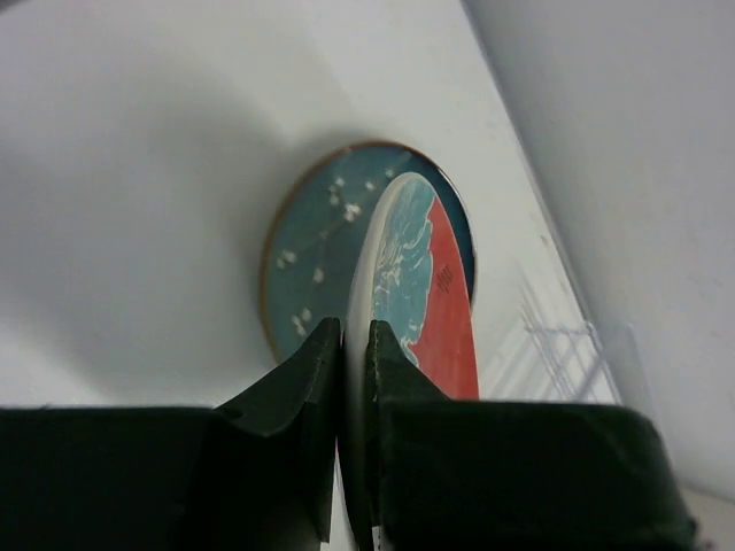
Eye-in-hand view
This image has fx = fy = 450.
the spot at (349, 264) depth value ... 340 mm
the spot at (242, 53) camera distance ... 287 mm
relative depth the spot at (37, 260) wrt the spot at (362, 355) ... 110 mm
depth of the spot at (546, 207) ... 536 mm
the spot at (252, 47) camera depth ... 291 mm
the spot at (242, 53) to the spot at (349, 264) dist ... 159 mm
the spot at (84, 373) camera depth ... 250 mm
